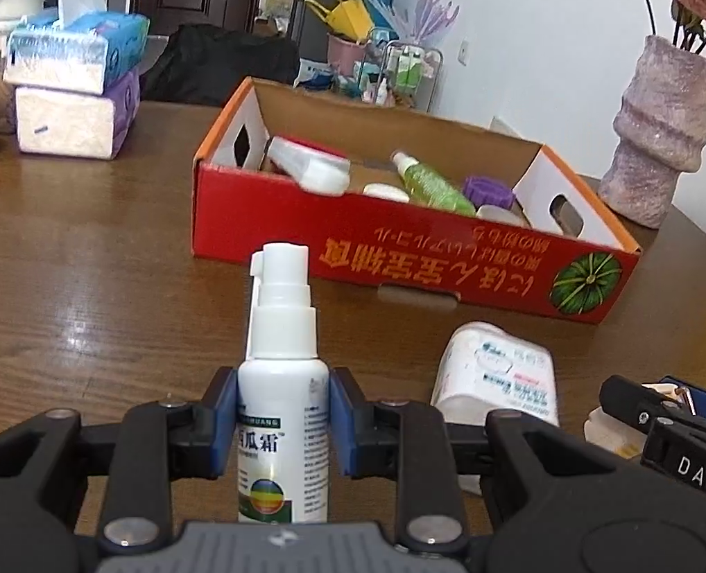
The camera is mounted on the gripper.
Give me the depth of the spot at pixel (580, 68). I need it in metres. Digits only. 1.141
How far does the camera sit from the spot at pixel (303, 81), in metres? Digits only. 2.742
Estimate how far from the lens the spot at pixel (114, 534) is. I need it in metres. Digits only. 0.057
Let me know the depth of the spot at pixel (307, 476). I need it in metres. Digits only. 0.132
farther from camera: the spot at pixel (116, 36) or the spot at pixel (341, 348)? spot at pixel (116, 36)
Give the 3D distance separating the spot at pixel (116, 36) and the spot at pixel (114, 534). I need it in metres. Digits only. 0.444
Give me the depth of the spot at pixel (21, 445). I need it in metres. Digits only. 0.076
